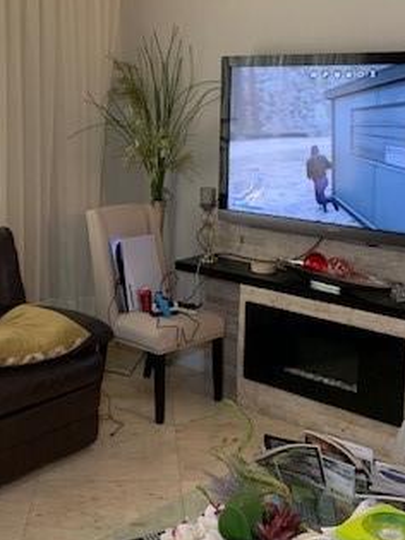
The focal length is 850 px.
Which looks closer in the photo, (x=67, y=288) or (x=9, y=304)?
(x=9, y=304)

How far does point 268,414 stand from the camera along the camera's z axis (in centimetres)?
422

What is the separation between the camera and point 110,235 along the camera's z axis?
14.1 ft

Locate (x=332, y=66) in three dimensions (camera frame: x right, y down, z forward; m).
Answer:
(0.59, -0.94, 3.85)

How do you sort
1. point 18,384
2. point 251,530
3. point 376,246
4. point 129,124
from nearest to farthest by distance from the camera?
point 251,530, point 18,384, point 376,246, point 129,124

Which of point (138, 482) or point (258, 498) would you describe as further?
point (138, 482)

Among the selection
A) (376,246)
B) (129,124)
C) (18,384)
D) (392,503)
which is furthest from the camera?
(129,124)

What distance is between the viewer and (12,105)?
4359mm

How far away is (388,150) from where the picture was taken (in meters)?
3.71

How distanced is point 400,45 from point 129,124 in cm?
156

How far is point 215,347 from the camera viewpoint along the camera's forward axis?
4.31 metres

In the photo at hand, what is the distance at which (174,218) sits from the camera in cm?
489

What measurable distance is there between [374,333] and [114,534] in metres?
1.66

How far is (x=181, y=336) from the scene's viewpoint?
399 centimetres

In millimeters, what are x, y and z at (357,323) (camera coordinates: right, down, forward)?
(682, 232, 3755)

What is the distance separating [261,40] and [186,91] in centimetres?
58

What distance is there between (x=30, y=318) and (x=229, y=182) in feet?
4.39

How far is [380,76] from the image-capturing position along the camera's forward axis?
369 cm

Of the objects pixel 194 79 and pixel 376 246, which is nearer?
pixel 376 246

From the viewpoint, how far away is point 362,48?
3.91 m

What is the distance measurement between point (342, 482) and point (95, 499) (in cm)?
113

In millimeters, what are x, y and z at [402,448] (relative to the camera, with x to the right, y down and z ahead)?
(813, 724, 3506)

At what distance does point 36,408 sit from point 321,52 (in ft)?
6.97
